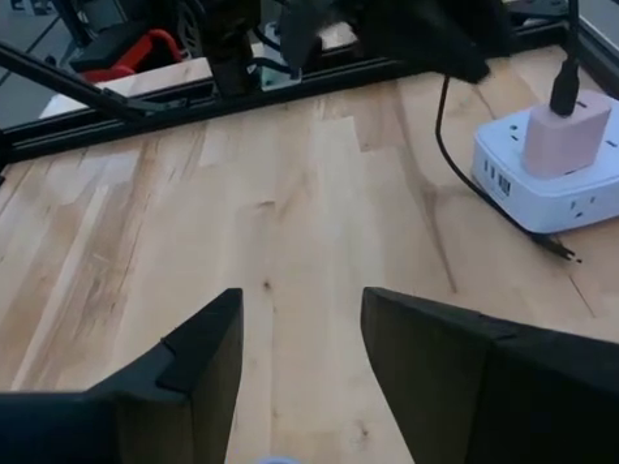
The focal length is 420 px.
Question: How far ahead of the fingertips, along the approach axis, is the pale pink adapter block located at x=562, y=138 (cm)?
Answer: 17.9 centimeters ahead.

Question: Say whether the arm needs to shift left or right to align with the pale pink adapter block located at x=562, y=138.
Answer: Right, as far as I can tell.

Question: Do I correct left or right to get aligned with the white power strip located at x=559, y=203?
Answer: Right, that's it.

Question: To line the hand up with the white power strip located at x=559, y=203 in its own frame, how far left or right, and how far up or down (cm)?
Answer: It's 19.5 centimeters right and 2.7 centimeters down.

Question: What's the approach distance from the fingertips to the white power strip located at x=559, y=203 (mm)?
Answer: Still 181 millimeters.

